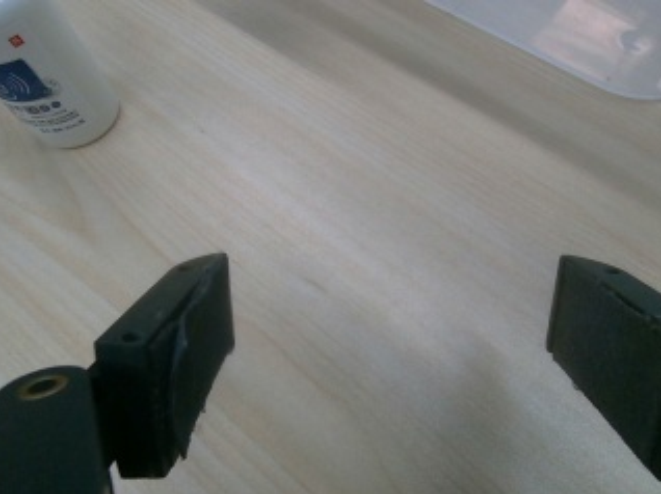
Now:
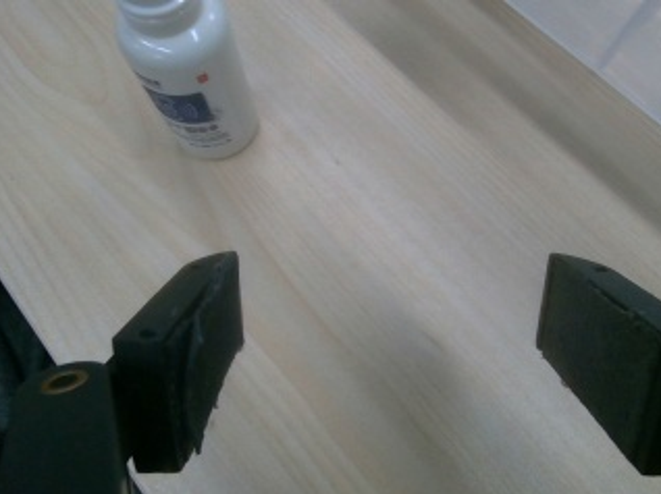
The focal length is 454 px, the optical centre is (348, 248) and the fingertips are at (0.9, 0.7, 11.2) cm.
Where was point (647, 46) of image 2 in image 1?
out of view
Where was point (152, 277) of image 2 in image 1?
[14, 272]
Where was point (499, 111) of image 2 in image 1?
[361, 60]
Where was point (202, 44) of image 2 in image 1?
[5, 2]
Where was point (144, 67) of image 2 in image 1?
out of view
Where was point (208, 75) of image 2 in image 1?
[23, 37]
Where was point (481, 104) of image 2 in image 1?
[342, 57]
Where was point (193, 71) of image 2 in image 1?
[2, 32]
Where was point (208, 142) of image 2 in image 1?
[58, 124]
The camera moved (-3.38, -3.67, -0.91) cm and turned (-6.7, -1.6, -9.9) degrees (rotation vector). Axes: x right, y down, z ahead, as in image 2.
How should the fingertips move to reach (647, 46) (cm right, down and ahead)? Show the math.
In image 1: out of view, so can't triangulate
Depth ~ 18.2 cm
Right of the camera ~ 12.1 cm
Down from the camera ~ -8.2 cm
Offset = (right, down, depth) - fingertips = (12.1, -8.2, 18.2) - (0.9, 0.7, 11.2) = (11.2, -8.9, 7.0) cm
Would closing now pinch that exact spot? no
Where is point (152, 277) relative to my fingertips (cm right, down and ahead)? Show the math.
In image 1: (14, 272)
Lens distortion: small
Corrected for the turn = (14, 272) rotated by (6.7, 1.6, 9.9) degrees = (36, 163)
Disparity in x = 36 - 152 = -116 px
Pixels from centre = 36 - 348 = -312 px
Depth = (focal length * move right - pixels from centre * move ahead) / disparity = (454 * (-3.38) - (-312) * (-0.91)) / (-116) = (-1534.52 - 283.92) / (-116) = -1818.44 / (-116) = 15.7 cm
Right of the camera = (x - centre x) * depth / focal length = (152 - 348) * 15.7 / 454 = -6.8 cm
Down from the camera = (y - centre y) * depth / focal length = (277 - 248) * 15.7 / 454 = 1.0 cm
Offset = (right, down, depth) - fingertips = (-6.8, 1.0, 15.7) - (0.9, 0.7, 11.2) = (-7.7, 0.3, 4.5) cm
Would closing now pinch that exact spot? no
